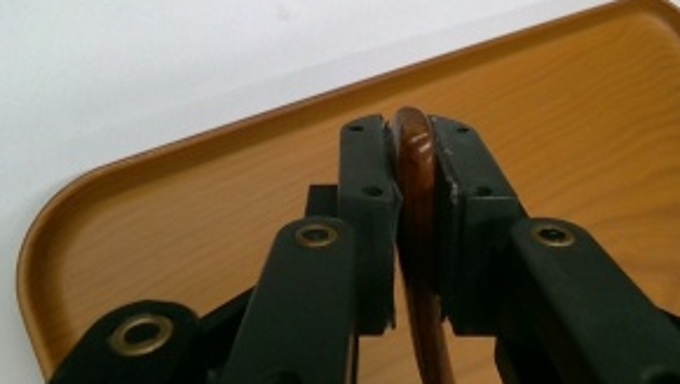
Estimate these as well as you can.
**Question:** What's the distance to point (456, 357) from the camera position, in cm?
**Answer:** 19.1 cm from the camera.

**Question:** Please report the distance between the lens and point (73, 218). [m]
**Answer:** It's about 0.166 m away.

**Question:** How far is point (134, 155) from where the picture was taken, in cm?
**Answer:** 17.2 cm, roughly.

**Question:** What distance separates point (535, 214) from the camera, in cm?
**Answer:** Its depth is about 22.5 cm.

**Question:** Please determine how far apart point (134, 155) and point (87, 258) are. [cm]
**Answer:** About 3.5 cm apart.

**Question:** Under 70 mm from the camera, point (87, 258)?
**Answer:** no

